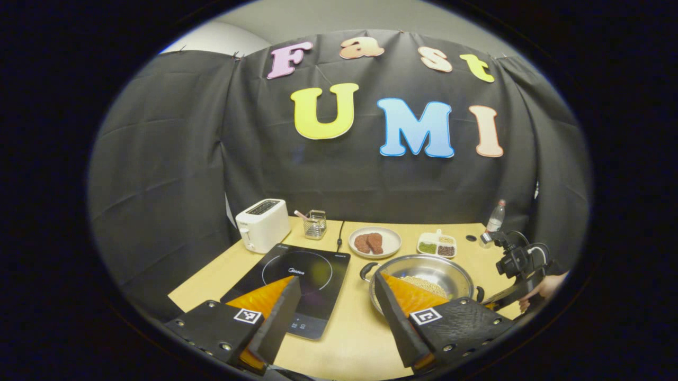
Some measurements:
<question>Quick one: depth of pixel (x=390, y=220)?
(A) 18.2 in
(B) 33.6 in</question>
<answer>B</answer>
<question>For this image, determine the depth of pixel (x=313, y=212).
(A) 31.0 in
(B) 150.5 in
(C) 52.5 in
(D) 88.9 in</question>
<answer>A</answer>
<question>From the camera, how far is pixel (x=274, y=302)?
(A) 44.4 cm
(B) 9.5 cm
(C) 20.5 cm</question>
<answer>B</answer>
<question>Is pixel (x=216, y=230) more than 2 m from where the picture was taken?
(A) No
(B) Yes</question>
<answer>A</answer>
